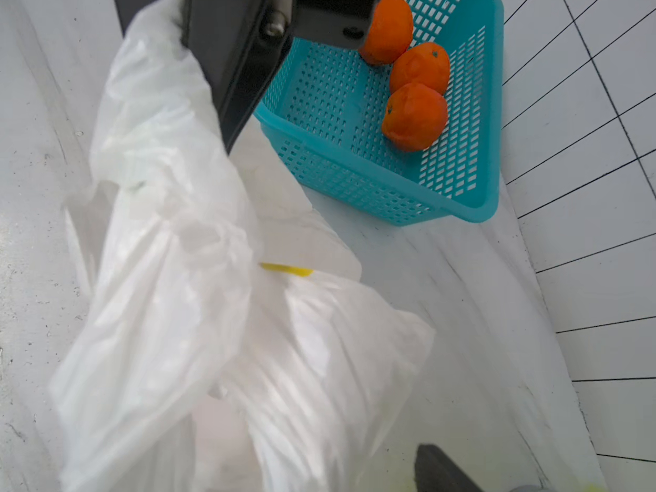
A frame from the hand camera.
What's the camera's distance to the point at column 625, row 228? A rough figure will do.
about 46 centimeters
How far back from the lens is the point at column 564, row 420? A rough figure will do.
about 46 centimeters
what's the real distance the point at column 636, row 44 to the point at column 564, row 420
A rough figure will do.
about 40 centimeters
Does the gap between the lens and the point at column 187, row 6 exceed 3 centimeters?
yes
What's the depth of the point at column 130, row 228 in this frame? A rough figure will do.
about 6 centimeters
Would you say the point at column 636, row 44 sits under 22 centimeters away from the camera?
no
